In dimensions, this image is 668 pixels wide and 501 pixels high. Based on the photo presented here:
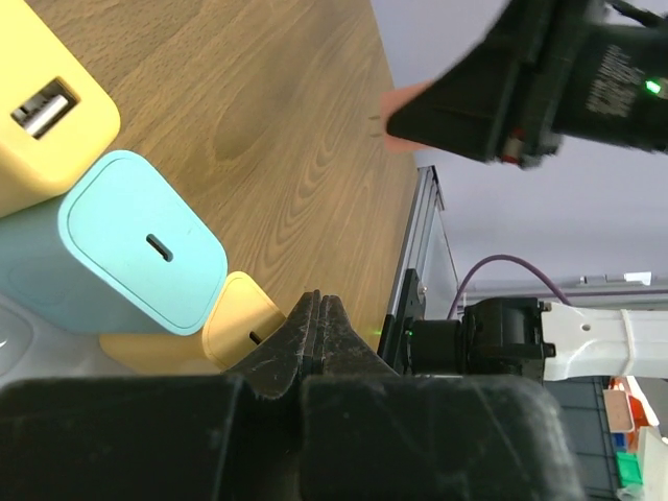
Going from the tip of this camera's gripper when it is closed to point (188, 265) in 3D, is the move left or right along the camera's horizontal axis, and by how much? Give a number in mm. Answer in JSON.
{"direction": "left", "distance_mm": 31}

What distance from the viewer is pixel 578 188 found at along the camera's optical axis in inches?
24.47

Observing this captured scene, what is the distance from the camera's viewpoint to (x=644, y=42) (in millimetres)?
185

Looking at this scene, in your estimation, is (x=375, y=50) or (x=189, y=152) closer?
(x=189, y=152)

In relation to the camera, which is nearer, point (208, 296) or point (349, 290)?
point (208, 296)

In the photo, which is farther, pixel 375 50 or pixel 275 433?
pixel 375 50

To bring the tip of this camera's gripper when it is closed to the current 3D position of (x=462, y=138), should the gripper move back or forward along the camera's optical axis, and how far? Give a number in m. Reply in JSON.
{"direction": "forward", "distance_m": 0.085}

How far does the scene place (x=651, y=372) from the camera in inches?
13.78

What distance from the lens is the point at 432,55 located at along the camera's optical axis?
527 millimetres

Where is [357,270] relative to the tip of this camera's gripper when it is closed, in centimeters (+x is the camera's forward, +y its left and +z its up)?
(22.7, -2.5, 0.3)

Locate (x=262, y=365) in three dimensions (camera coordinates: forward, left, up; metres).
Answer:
(0.083, 0.015, -0.022)

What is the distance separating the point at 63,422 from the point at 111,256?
59 millimetres

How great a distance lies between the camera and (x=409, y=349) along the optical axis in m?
0.446

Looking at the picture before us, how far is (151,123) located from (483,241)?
2.210 feet

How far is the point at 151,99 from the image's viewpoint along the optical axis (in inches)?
7.07

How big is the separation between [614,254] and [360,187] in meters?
0.551

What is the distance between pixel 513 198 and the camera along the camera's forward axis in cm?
66.6

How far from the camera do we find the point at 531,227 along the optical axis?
699mm

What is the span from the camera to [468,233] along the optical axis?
74.5 centimetres

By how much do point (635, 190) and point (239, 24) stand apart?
2.031 feet

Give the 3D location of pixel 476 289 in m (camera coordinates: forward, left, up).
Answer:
(0.798, -0.273, -0.065)

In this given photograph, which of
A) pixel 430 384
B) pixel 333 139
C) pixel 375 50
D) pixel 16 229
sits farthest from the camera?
pixel 375 50

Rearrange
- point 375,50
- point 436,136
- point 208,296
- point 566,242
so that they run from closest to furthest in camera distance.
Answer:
point 208,296
point 436,136
point 375,50
point 566,242

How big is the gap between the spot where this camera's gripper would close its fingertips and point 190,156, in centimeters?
10.5

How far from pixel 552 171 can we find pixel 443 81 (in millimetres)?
458

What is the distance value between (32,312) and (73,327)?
15 mm

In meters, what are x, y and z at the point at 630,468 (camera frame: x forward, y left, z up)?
(1.839, -1.337, -0.962)
